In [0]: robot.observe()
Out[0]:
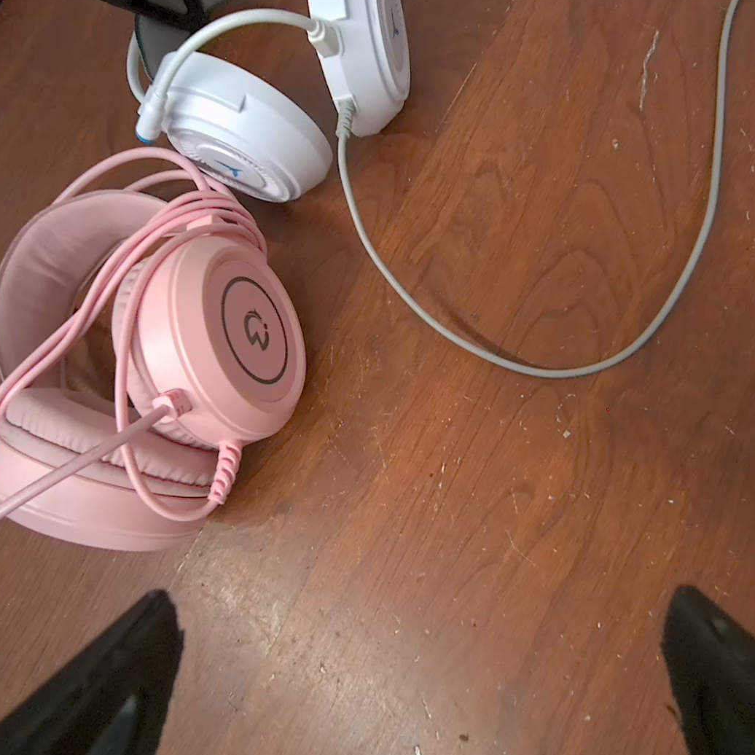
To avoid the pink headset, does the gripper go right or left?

right

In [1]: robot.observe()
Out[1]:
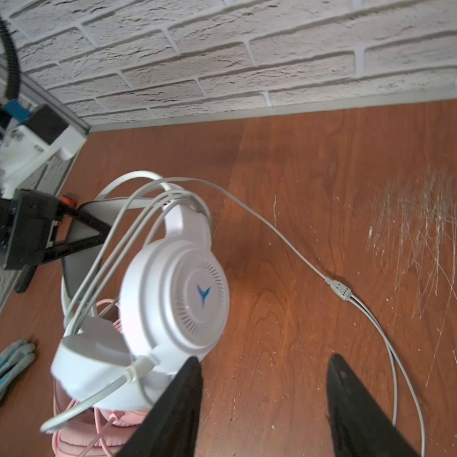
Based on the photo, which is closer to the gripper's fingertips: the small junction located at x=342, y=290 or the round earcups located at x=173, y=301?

the round earcups

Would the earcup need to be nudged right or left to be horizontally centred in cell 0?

right

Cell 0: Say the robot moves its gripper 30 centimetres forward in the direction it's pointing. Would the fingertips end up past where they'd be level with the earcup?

yes

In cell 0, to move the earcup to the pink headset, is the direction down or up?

down

